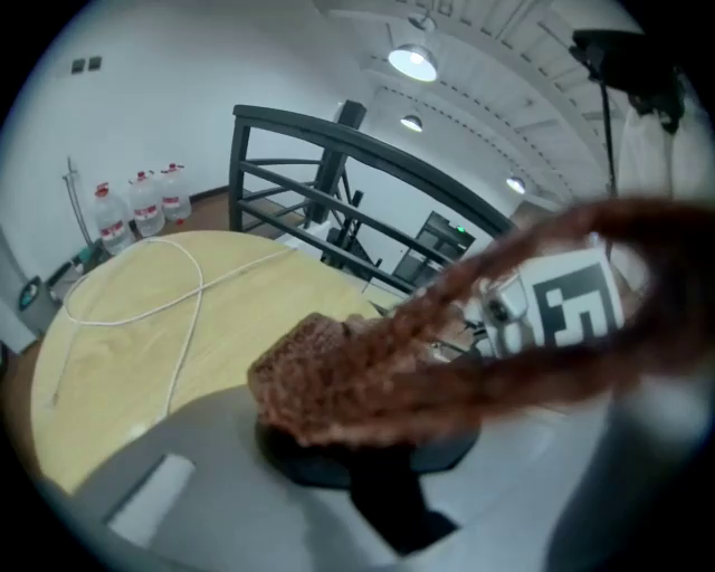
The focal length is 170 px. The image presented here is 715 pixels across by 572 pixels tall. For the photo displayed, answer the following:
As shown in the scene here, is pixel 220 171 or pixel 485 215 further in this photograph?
pixel 220 171

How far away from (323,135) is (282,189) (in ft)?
1.852

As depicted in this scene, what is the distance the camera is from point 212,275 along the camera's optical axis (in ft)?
0.703

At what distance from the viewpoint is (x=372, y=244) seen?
331.1 cm

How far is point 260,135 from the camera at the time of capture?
1.297 m

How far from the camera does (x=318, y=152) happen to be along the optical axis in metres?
2.179

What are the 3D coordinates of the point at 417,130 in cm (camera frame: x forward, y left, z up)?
(241.2, -109.5, 277.4)

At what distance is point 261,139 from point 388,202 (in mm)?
2136

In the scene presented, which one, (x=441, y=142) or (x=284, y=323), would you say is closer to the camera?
(x=284, y=323)

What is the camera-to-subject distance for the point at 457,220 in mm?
2816

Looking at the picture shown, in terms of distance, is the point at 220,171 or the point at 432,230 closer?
the point at 220,171

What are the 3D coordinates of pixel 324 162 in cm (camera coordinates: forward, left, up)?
(106.1, 24.0, 84.7)

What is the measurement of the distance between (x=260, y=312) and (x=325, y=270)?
149 mm

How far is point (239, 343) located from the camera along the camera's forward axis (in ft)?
0.567

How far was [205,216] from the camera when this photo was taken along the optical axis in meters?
1.127

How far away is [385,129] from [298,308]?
149.59 inches

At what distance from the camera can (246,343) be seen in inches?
6.97
